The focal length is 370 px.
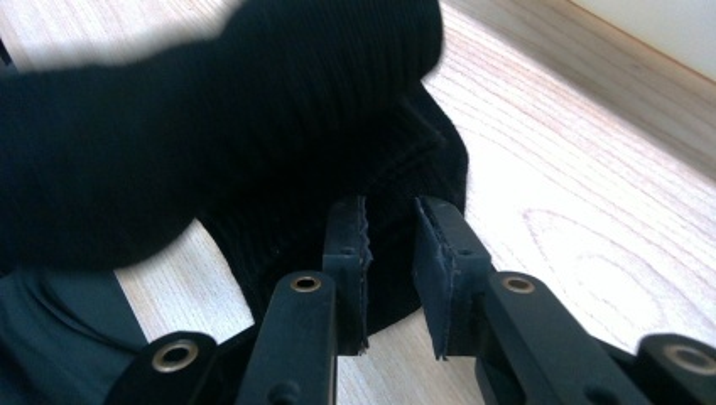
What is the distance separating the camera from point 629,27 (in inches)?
4.55

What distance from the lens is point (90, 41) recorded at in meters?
0.198

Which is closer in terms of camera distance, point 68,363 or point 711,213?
point 711,213

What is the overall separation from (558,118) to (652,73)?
3.1 cm

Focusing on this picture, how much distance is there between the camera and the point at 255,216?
105mm

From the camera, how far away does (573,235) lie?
0.110m

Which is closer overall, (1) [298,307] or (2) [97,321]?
(1) [298,307]

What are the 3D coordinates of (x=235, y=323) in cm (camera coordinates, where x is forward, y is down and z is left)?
(12.8, 4.2, 4.2)

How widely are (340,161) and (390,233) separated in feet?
0.083

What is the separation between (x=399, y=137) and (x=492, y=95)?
49mm

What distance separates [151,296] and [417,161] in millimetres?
115

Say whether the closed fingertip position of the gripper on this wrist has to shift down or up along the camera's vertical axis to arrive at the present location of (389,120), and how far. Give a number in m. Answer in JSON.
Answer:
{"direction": "up", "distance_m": 0.030}

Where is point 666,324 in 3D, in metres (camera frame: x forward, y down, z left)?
(0.098, 0.033, -0.083)

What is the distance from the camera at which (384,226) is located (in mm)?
95

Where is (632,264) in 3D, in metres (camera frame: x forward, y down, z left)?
(0.104, 0.018, -0.078)

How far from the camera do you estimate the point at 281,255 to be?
3.98 inches

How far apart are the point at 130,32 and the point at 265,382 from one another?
0.212 meters

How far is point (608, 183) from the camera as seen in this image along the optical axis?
0.111 meters

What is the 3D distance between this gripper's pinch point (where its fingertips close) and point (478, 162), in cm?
3.9

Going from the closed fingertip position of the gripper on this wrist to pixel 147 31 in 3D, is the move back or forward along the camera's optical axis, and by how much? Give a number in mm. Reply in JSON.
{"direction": "forward", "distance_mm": 75}

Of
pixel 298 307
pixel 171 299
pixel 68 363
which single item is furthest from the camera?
pixel 68 363

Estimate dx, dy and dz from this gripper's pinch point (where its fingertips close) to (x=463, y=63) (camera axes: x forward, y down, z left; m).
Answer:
(0.023, -0.058, -0.030)

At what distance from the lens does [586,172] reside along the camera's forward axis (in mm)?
113

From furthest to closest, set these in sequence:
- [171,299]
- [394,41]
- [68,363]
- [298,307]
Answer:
[68,363] > [171,299] > [394,41] > [298,307]

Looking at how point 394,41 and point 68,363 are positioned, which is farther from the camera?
point 68,363

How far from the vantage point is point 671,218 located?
0.341 ft

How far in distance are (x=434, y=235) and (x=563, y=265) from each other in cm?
5.4
